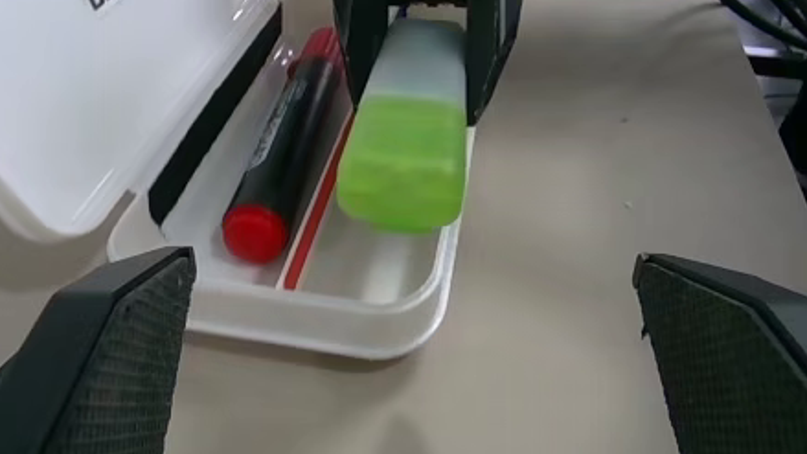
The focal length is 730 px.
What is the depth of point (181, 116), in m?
0.216
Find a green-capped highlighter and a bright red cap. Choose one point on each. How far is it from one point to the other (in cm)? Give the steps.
Green-capped highlighter: at (403, 162), depth: about 16.0 cm
Bright red cap: at (252, 230), depth: about 20.3 cm
Offset in the image plane: about 4.3 cm
Depth offset = 20.3 - 16.0 = 4.3 cm
Straight-line distance = sqrt(offset in the image plane^2 + depth offset^2) = sqrt(4.3^2 + 4.3^2) = 6.1 cm
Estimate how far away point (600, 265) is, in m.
0.207
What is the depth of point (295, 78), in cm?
26.2
